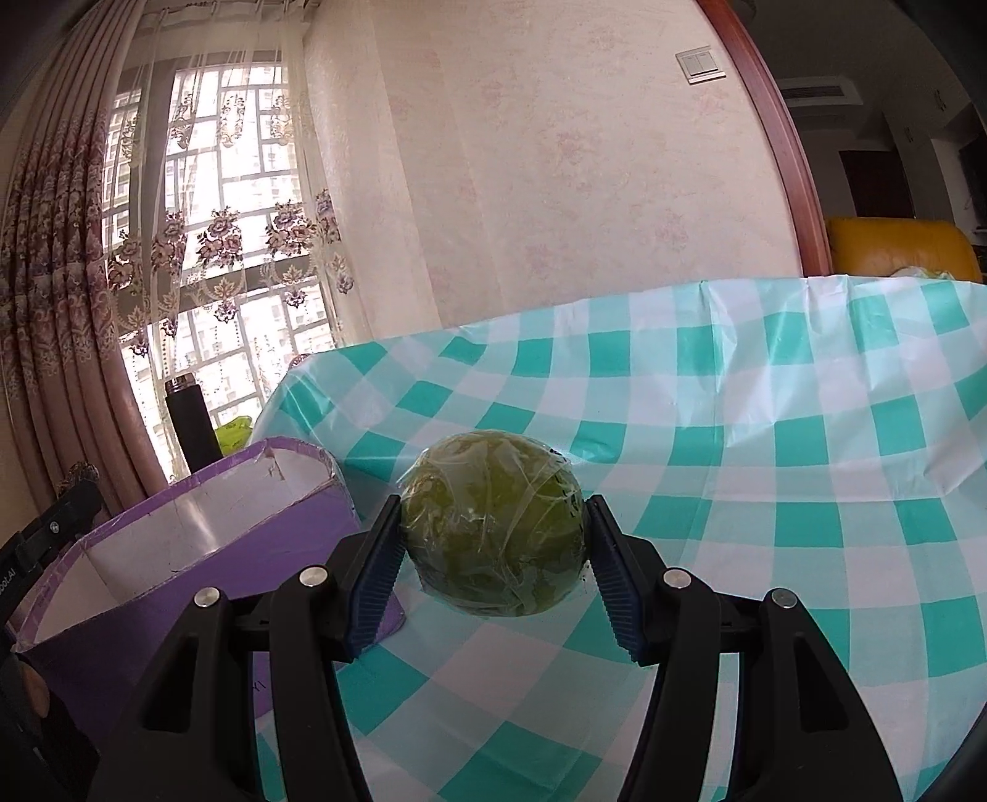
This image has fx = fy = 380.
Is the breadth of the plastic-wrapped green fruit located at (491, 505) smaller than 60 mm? Yes
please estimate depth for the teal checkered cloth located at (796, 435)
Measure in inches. Looks like 11 in.
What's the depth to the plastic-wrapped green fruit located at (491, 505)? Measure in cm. The depth is 10 cm.
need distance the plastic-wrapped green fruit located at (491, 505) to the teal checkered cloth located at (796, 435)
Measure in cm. They're about 35 cm apart.
